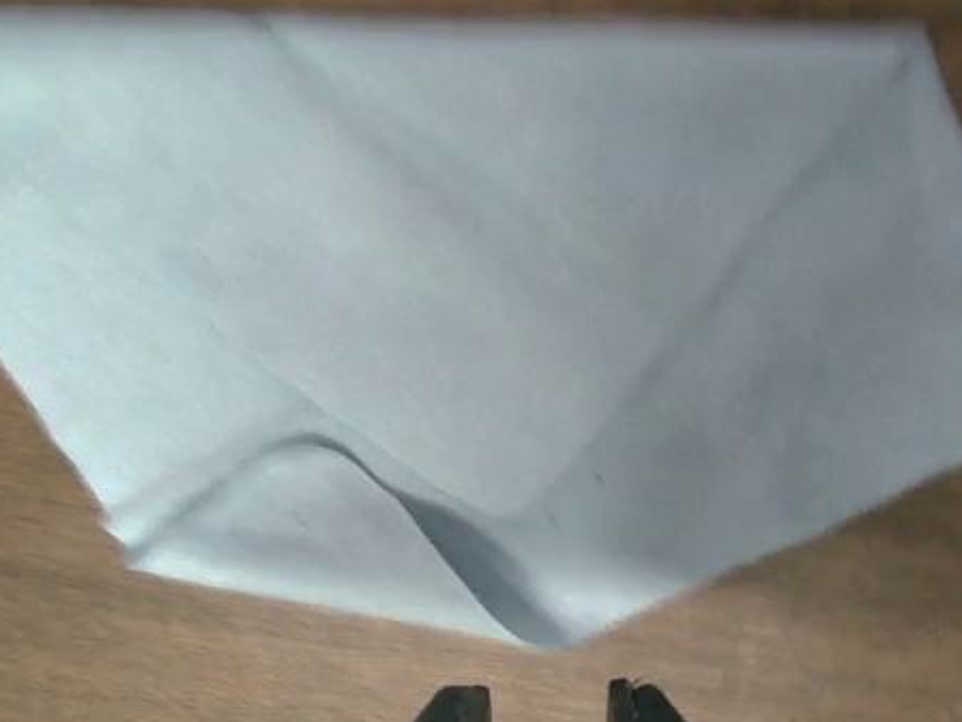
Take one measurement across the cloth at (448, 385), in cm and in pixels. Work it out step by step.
Actual size ~ 8.7 cm
Edge pixels: (443, 626), (456, 22)
Apparent size = sqrt((456 - 443)**2 + (626 - 22)**2) = 604 px
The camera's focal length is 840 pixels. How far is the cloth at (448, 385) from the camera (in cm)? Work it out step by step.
Distance = focal length * actual size / apparent size = 840 * 8.7 / 604 = 12.1 cm
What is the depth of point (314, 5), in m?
0.110
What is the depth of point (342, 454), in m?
0.126
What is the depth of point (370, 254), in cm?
11.8
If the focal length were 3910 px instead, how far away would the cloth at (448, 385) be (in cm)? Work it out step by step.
Distance = focal length * actual size / apparent size = 3910 * 8.7 / 604 = 56.3 cm
